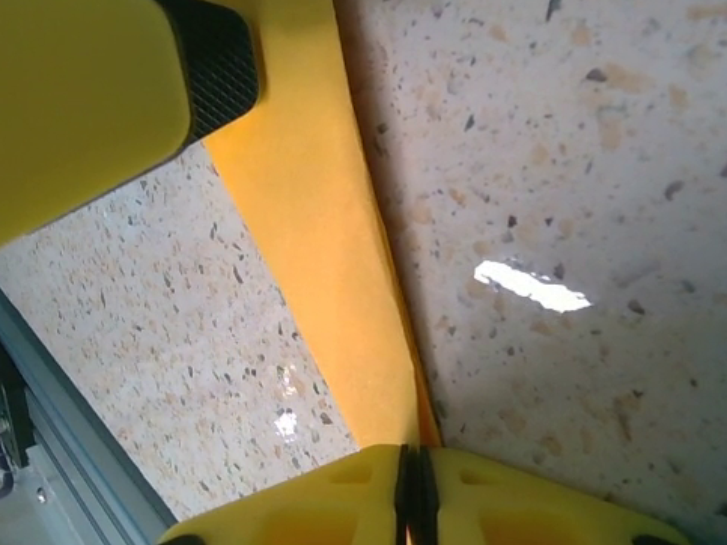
Operator: Depth to the spot at pixel <274, 110>, please. No need to be exact.
Robot: It's roughly 97 millimeters from the lens.
Operator: From the camera's point of view, which is nearer: the spot at pixel <27, 407> or the spot at pixel <527, 6>?
Robot: The spot at pixel <527, 6> is closest.
Operator: Can you estimate how far the spot at pixel <274, 110> is from the spot at pixel <231, 518>? No need to be exact.
Robot: My estimate is 62 millimeters.
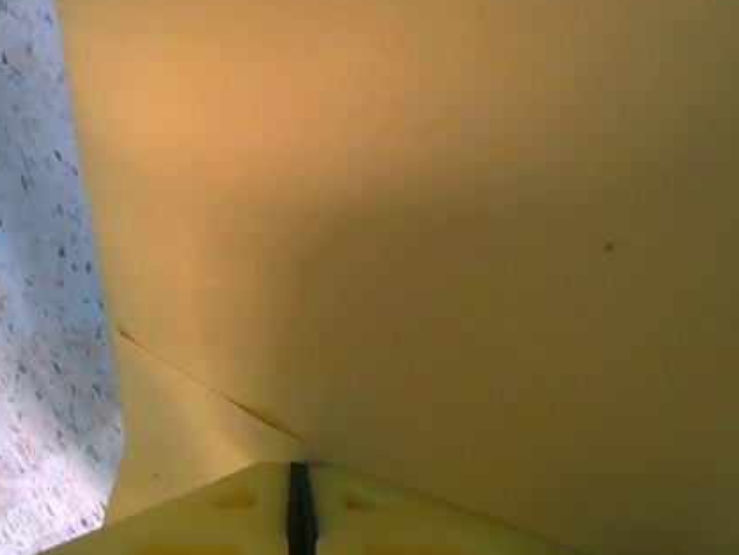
Operator: Depth to the spot at pixel <481, 286>, please. No need to be exact.
Robot: It's roughly 67 millimeters from the lens.
Operator: From the camera's point of view, which is nearer: the spot at pixel <66, 84> or the spot at pixel <390, 36>?
Robot: The spot at pixel <390, 36> is closest.
Operator: Can you estimate how far the spot at pixel <447, 171> is from the spot at pixel <390, 36>? No need to be exact.
Robot: My estimate is 13 millimeters.
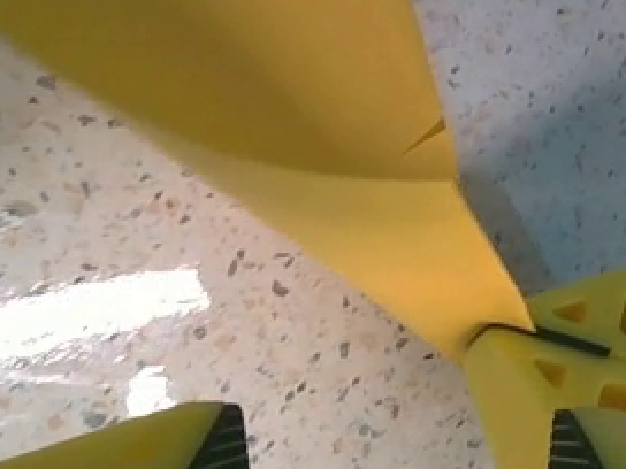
Operator: Depth to the spot at pixel <277, 187>, please. No need to be exact.
Robot: It's roughly 164 millimeters from the lens.
Operator: From the camera's point of view, which is nearer: the spot at pixel <118, 81> or the spot at pixel <196, 355>?
Robot: The spot at pixel <118, 81> is closest.
Operator: Can you estimate how far the spot at pixel <84, 240> is from the spot at pixel <277, 187>? No need to be exact.
Robot: My estimate is 36 millimeters.
